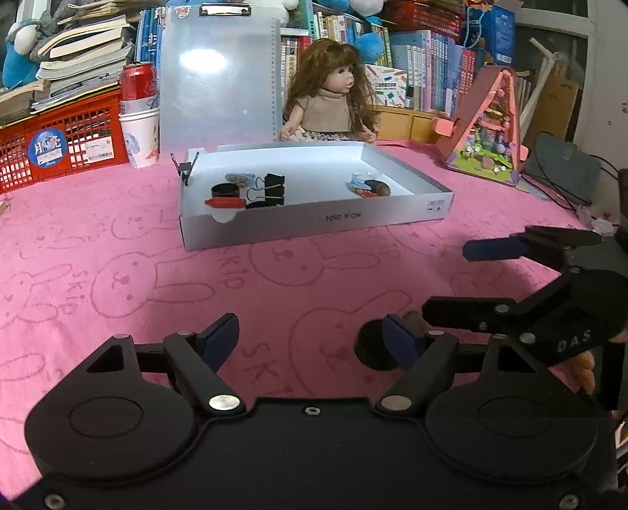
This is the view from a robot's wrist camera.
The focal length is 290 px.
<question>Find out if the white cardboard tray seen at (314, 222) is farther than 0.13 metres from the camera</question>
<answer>yes</answer>
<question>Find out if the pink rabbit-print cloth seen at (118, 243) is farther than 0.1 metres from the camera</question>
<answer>yes</answer>
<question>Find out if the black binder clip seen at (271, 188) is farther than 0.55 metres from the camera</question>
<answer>no</answer>
